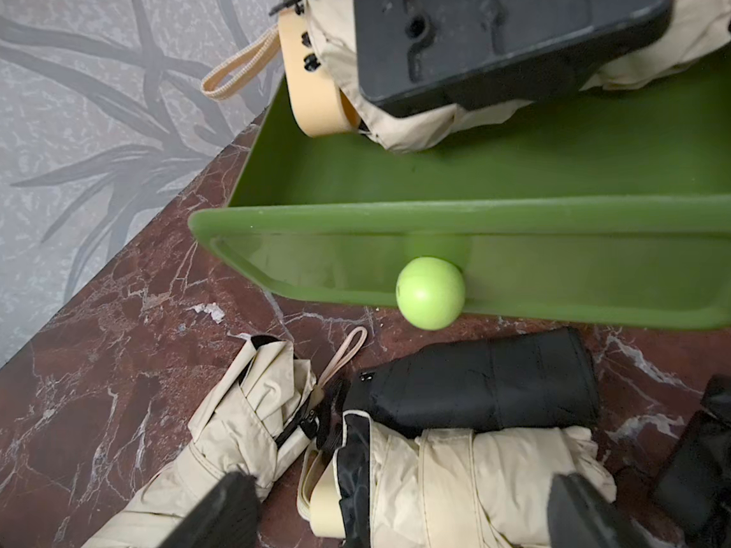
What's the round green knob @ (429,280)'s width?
about 2.3 cm
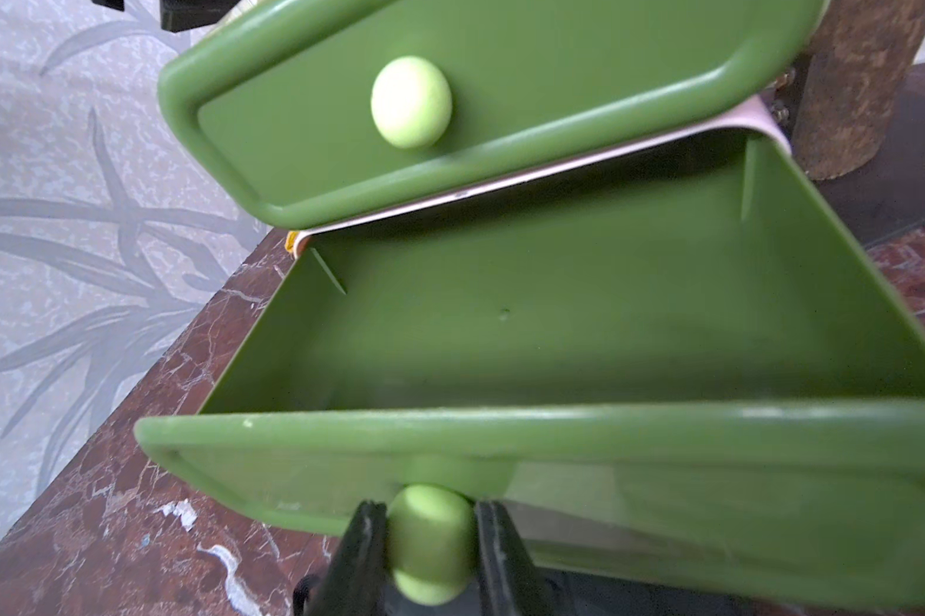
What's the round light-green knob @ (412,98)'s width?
about 2.4 cm
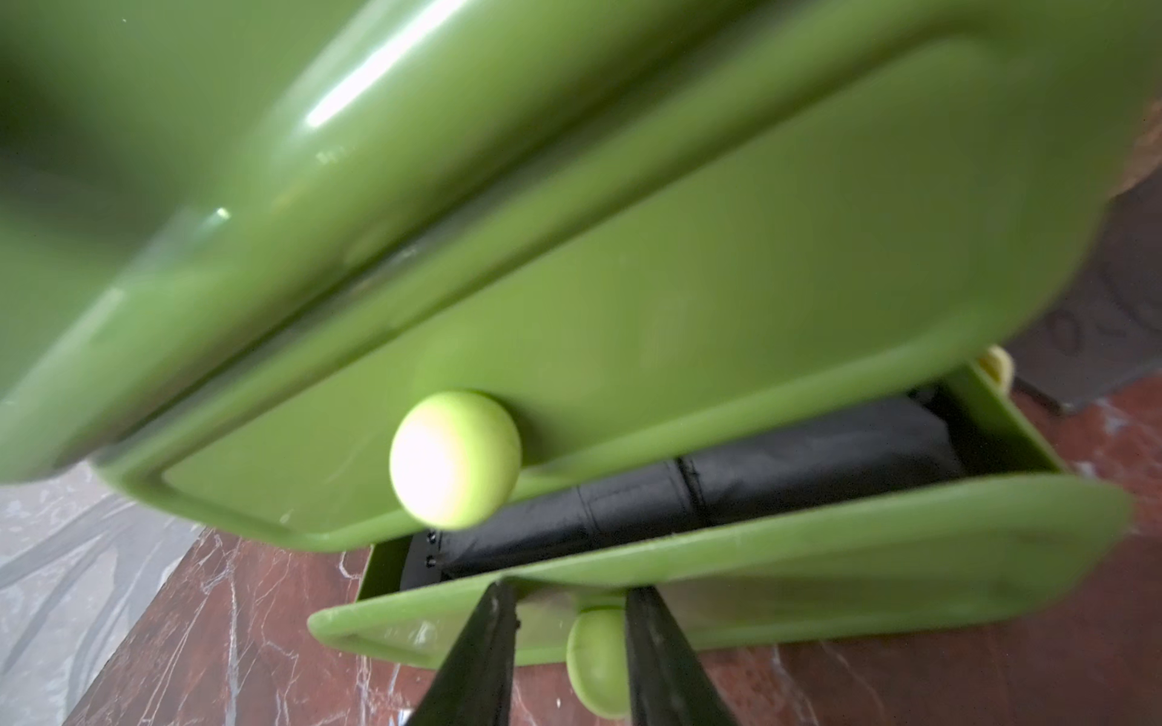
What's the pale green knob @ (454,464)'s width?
about 2.2 cm
